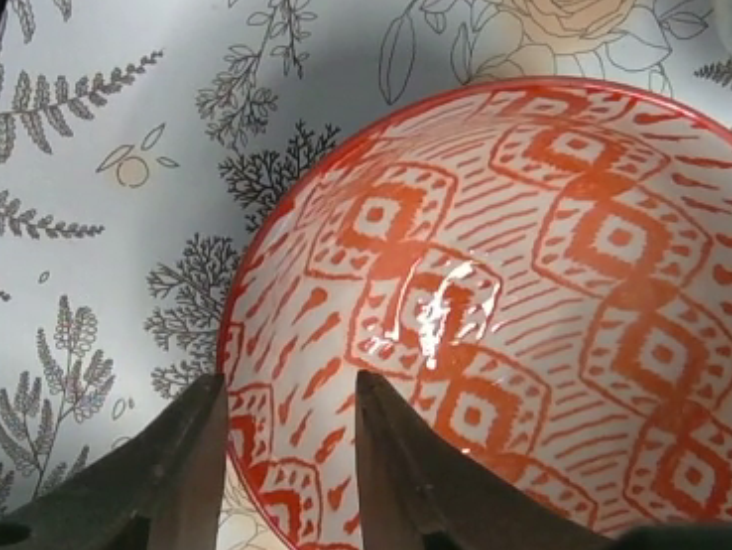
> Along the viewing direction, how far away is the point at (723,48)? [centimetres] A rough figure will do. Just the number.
21
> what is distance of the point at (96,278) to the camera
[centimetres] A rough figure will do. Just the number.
19
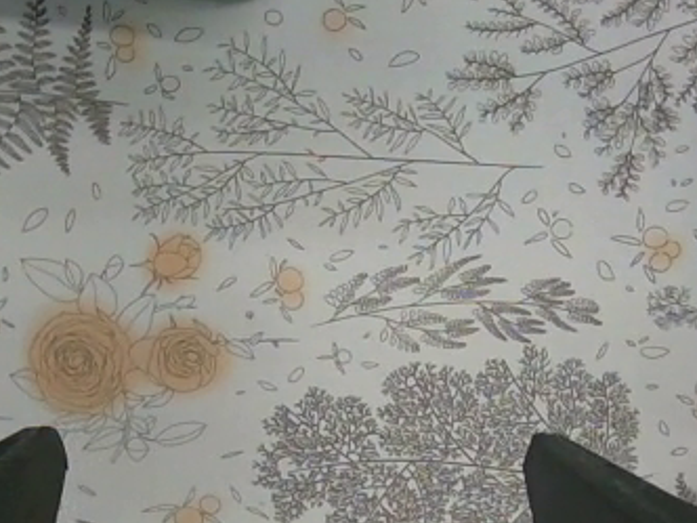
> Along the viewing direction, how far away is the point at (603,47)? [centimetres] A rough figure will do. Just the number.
32
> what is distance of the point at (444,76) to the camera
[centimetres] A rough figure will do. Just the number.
32
